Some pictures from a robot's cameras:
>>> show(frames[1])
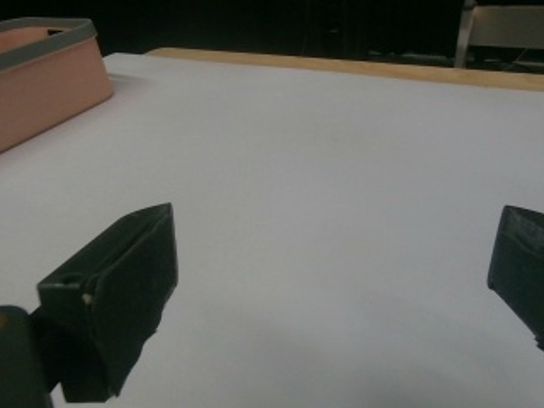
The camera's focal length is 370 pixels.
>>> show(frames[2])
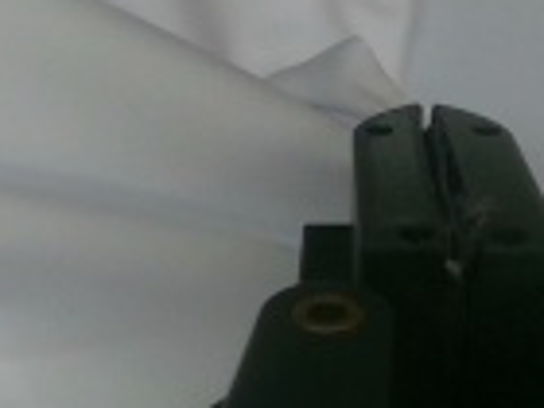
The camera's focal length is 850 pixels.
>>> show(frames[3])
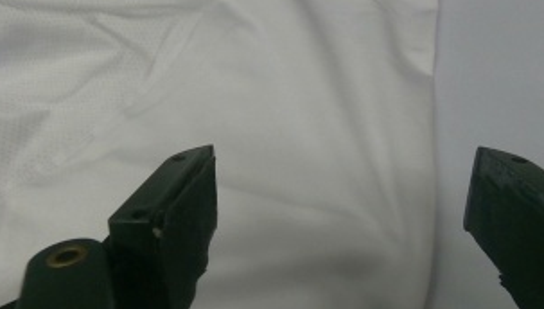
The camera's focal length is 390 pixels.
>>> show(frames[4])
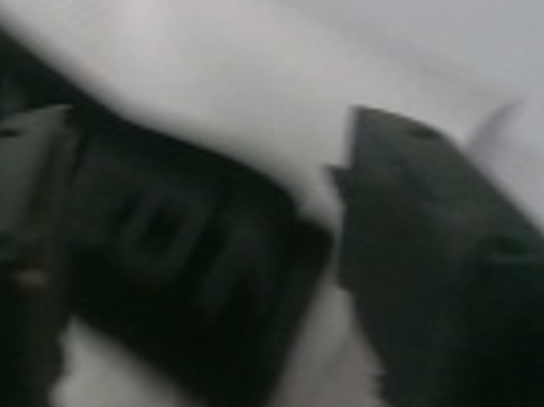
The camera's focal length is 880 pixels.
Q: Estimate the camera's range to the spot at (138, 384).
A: Around 0.139 m
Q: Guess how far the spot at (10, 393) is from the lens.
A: Around 0.069 m
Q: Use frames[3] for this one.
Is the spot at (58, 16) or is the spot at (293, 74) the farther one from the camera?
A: The spot at (58, 16)
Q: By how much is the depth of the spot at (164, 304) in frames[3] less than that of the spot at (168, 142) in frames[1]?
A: 0.302 m
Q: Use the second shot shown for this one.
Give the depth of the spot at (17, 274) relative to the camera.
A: Around 0.131 m
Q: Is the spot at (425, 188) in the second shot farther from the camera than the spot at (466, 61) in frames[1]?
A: No
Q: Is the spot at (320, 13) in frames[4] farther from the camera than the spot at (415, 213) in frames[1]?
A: No
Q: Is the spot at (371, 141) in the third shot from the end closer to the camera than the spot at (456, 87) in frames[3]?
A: Yes
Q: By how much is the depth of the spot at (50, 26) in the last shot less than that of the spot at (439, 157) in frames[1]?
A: 0.104 m
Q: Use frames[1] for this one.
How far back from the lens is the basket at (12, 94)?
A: Around 0.393 m
